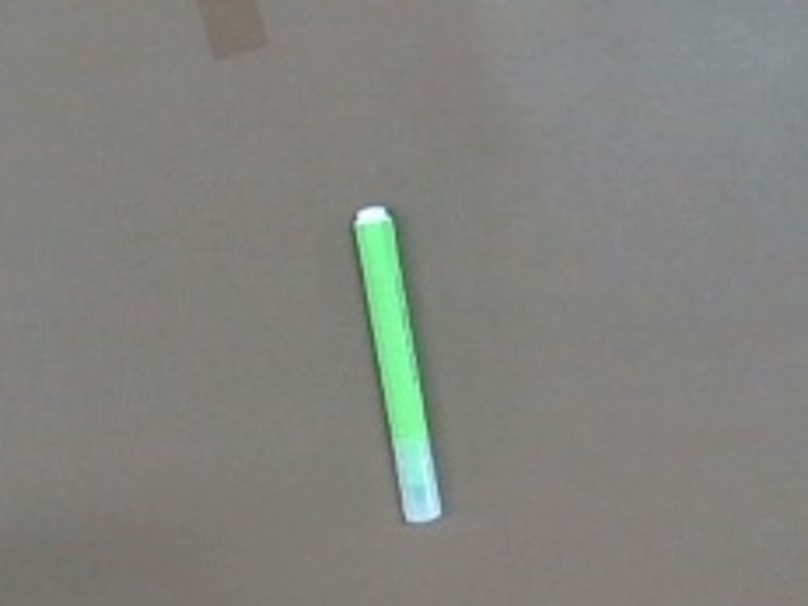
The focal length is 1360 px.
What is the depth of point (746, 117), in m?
0.557
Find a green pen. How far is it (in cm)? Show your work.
Position in the image: (376, 229)
Opposite edges: (371, 207), (424, 521)
Apparent size = sqrt((424 - 371)**2 + (521 - 207)**2) = 318 px
Real size ~ 13.4 cm
Distance from the camera = focal length * real size / apparent size = 1360 * 13.4 / 318 = 57.3 cm
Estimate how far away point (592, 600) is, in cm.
57.8
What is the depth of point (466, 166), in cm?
56.4
